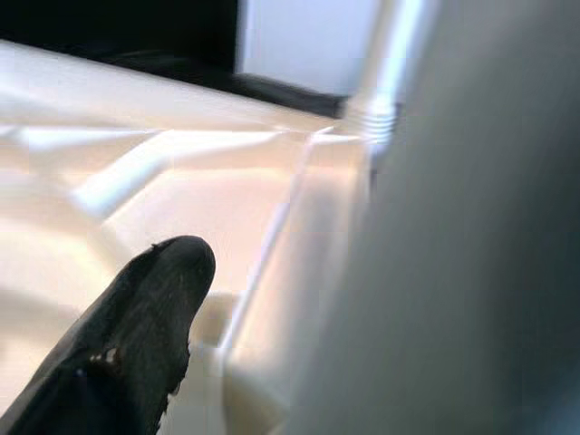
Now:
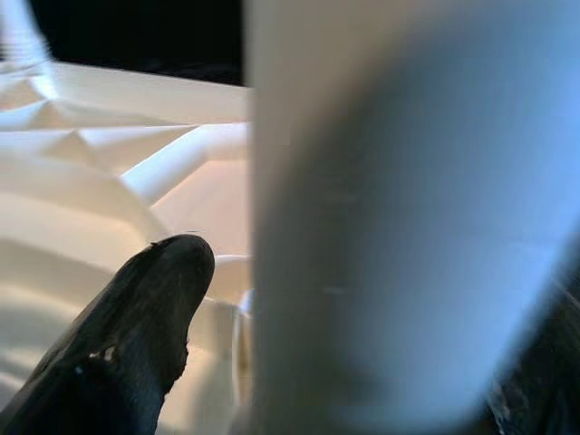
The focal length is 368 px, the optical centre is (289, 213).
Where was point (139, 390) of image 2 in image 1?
on the gripper
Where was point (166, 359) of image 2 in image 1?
on the gripper
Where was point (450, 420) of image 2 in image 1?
out of view
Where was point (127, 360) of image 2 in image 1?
on the gripper
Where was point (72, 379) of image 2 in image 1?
on the gripper
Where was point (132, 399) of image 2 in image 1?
on the gripper
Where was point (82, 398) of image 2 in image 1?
on the gripper
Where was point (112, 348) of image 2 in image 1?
on the gripper
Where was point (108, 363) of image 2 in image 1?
on the gripper
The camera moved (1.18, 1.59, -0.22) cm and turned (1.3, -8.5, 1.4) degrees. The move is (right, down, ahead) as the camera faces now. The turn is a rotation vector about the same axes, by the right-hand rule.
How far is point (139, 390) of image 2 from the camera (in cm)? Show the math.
In image 1: it moves with the camera, so can't triangulate
Depth by eye: about 6.0 cm
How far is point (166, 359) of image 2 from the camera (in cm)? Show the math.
In image 1: it moves with the camera, so can't triangulate
Depth by eye: about 6.8 cm
